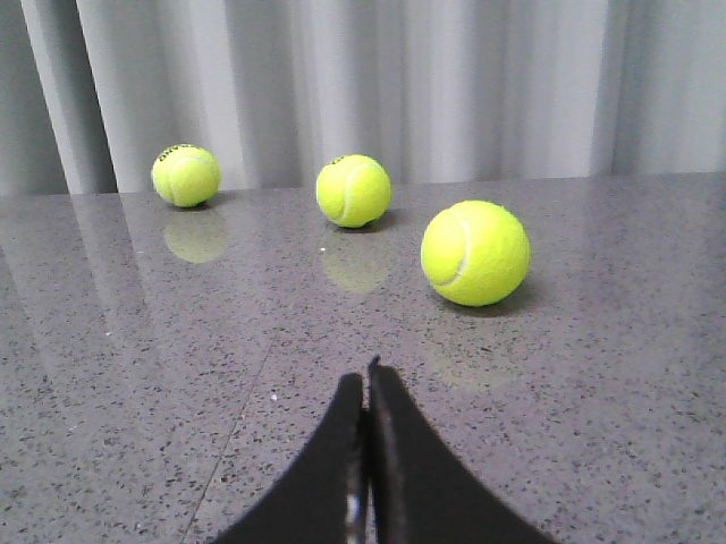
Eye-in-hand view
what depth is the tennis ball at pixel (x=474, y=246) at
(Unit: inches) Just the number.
12.6
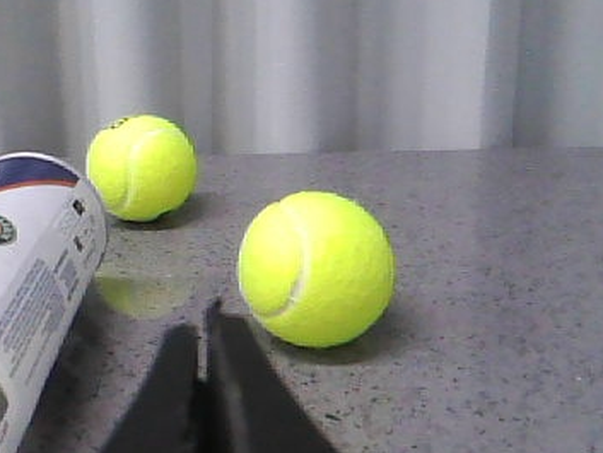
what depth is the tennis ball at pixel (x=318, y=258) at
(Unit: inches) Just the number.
13.1
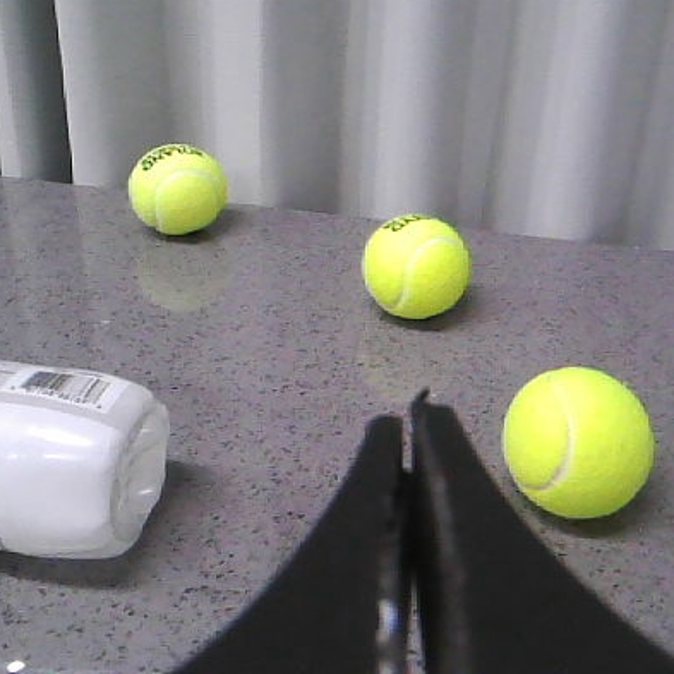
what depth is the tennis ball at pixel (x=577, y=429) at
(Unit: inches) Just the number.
14.0
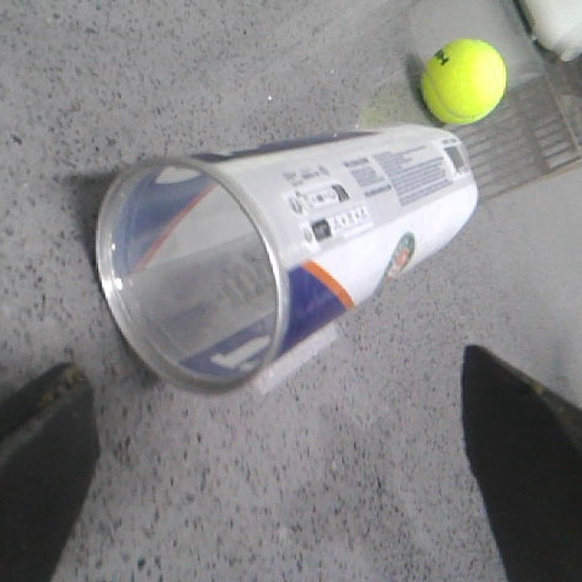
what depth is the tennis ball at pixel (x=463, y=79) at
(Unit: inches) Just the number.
18.3
